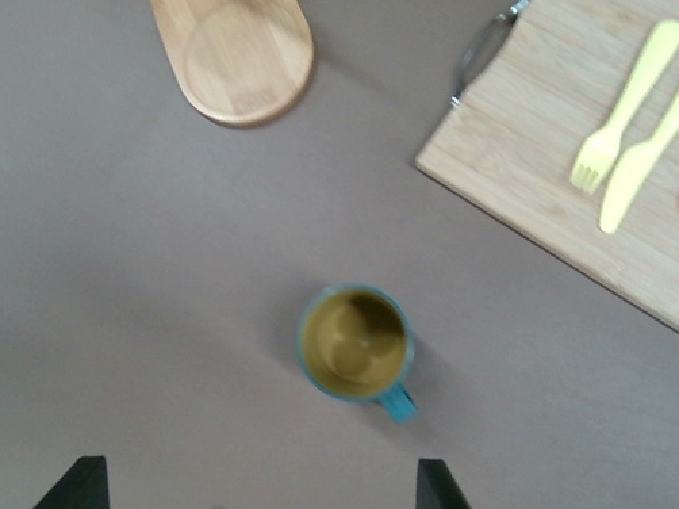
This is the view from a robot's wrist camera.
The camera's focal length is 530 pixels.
Which way should the camera pan to push the bamboo board at x=502, y=149 out of the frame as quickly as possible: left or right?
left
Which side of the frame should the arm head for if it wants to touch the bamboo board at x=502, y=149: left or right?
right
Going to the cup and then back again, does the gripper move leftward first, in the camera's view?
no
